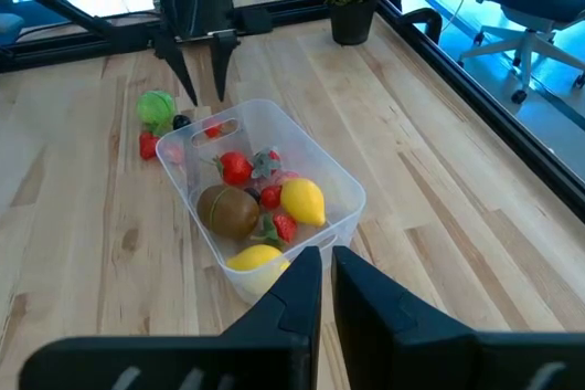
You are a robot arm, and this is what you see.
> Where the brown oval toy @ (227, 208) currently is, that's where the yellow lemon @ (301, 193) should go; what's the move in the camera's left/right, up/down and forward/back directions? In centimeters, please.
7.2 cm to the left, then 1.4 cm down, then 2.4 cm forward
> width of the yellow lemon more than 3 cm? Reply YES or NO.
YES
